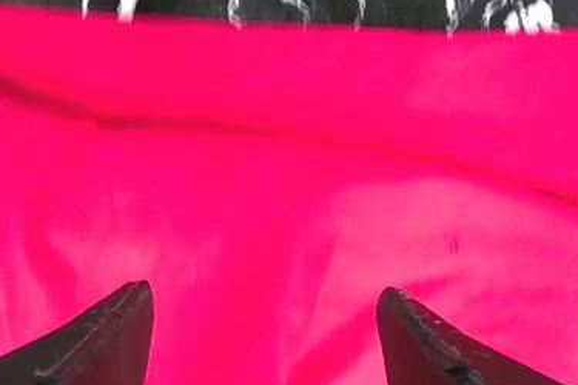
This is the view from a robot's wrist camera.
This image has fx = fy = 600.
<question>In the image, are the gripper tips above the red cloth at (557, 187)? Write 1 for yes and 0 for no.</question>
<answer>0</answer>
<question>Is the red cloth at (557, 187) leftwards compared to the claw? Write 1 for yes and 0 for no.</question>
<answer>0</answer>
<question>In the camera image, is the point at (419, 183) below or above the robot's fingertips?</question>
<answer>above</answer>
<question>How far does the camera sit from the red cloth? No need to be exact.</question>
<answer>~12 inches</answer>
